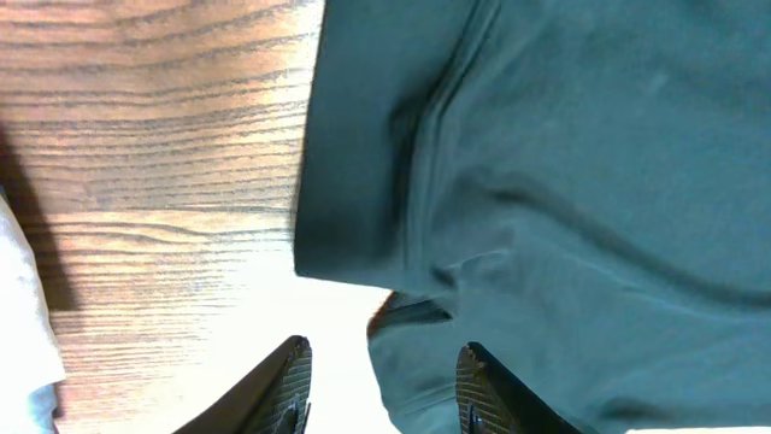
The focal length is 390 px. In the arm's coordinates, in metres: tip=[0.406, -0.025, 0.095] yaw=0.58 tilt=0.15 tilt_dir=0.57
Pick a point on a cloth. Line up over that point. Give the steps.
Cloth: pixel (536, 166)
Spot straight below the gripper: (353, 193)
Offset right in the picture: about 0.092 m
Offset up in the picture: about 0.010 m
Picture right, in the arm's axes = (cos(yaw), sin(yaw)) = (cos(0.58), sin(0.58)) = (0.836, 0.548)
Picture up, in the arm's axes = (-sin(yaw), cos(yaw)) = (-0.548, 0.836)
Move = offset right * picture right + offset up * picture up = 0.092 * (0.836, 0.548) + 0.010 * (-0.548, 0.836) = (0.071, 0.059) m
New position = tip + move = (0.406, -0.025) + (0.071, 0.059) = (0.477, 0.034) m
Distance to move = sqrt(0.071^2 + 0.059^2) = 0.092 m
Lined up to begin with (within 0.02 m)? 0.092 >= 0.02, so no
